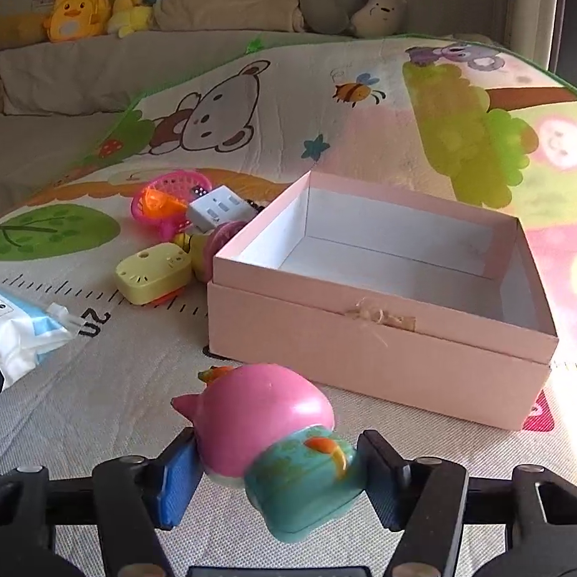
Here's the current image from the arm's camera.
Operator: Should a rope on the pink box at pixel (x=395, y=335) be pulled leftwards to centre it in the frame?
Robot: yes
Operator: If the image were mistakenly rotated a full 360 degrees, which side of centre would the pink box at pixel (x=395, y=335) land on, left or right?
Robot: right
